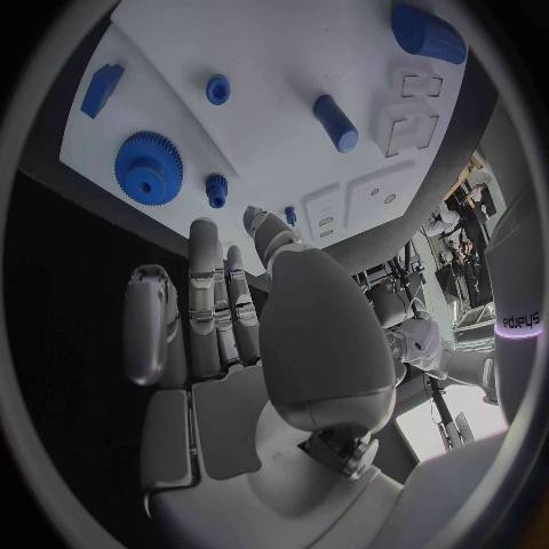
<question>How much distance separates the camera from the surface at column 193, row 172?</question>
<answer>117 mm</answer>
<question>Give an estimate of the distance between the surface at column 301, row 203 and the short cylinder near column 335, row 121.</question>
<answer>118 mm</answer>
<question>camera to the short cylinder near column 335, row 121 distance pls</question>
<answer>71 mm</answer>
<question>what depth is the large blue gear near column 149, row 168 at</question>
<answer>82 mm</answer>
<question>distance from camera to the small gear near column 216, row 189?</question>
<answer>125 mm</answer>
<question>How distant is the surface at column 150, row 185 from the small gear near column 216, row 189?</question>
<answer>57 mm</answer>
